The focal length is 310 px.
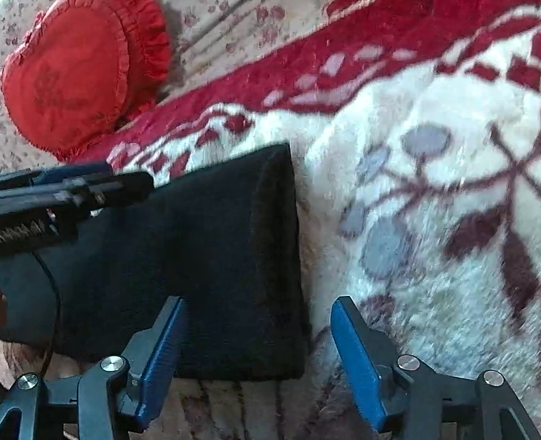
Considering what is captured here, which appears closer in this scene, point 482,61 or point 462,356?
point 462,356

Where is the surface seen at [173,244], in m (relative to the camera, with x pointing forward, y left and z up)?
(0.158, 0.052, -0.013)

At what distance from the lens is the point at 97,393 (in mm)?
58

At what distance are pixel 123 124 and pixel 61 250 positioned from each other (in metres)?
0.38

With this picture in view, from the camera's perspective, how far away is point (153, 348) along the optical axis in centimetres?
8.0

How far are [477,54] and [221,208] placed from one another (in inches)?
7.91

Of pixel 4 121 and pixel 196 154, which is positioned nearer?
pixel 196 154

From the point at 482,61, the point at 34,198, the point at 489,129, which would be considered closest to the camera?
the point at 34,198

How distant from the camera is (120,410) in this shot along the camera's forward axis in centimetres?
5.8

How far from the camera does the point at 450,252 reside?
0.11 meters

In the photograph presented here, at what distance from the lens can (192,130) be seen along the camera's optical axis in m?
0.26

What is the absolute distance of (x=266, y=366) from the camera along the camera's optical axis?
11.4 centimetres

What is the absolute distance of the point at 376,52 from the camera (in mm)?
198

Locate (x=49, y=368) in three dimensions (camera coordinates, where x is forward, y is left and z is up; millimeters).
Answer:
(205, 206, -140)

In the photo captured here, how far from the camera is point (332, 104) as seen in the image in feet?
0.64

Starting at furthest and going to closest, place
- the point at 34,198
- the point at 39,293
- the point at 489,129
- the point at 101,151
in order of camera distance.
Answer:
the point at 101,151
the point at 39,293
the point at 489,129
the point at 34,198

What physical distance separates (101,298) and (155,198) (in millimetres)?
74

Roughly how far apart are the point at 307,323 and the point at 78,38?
543 mm

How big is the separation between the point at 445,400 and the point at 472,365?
0.04 meters

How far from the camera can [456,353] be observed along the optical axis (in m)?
0.10

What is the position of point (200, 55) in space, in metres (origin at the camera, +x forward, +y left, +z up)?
(0.472, 0.121, 0.292)

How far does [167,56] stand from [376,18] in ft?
1.22

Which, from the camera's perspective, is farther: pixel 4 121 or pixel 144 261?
pixel 4 121
